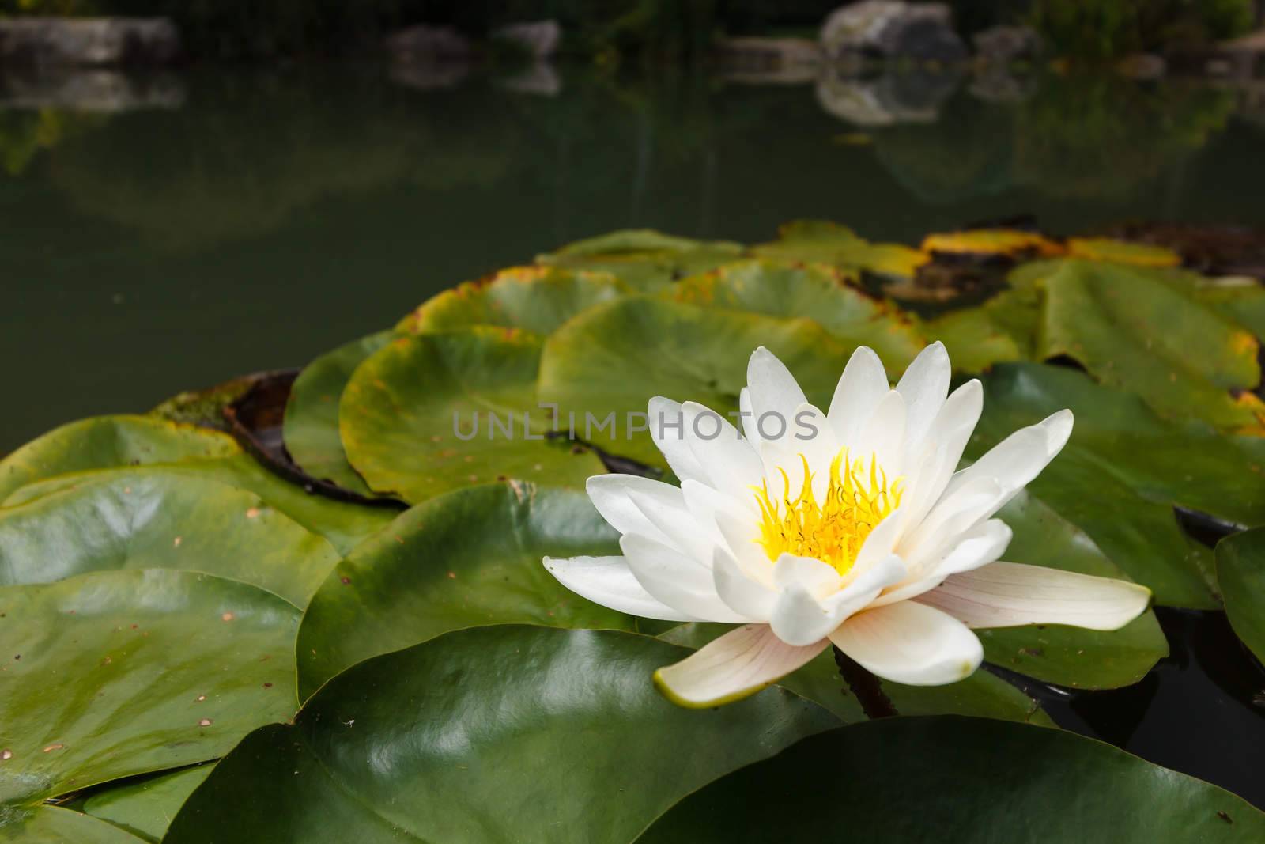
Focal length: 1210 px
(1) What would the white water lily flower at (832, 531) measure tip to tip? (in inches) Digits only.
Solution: 5
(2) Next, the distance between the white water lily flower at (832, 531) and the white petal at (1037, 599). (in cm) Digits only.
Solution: 4
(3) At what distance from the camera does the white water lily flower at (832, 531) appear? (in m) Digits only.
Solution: 0.26
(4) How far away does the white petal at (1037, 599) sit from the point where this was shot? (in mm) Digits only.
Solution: 251
